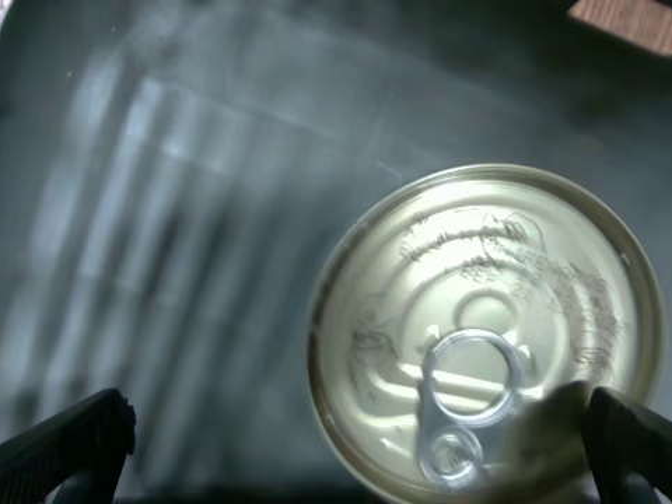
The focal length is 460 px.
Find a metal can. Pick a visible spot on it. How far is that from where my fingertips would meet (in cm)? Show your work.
Where the fingertips would meet: at (353, 413), depth ~ 9.5 cm
Metal can: at (489, 300), depth ~ 12.0 cm
Forward = object depth - fingertip depth = 12.0 - 9.5 = 2.5 cm
Right of the fingertips ~ 3.6 cm
Down from the fingertips ~ -2.1 cm
Distance = sqrt(forward**2 + right**2 + down**2) = sqrt(2.5**2 + 3.6**2 + (-2.1)**2) = 4.9 cm
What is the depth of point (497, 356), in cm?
12.0
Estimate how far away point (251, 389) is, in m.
0.128
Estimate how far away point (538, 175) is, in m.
0.123
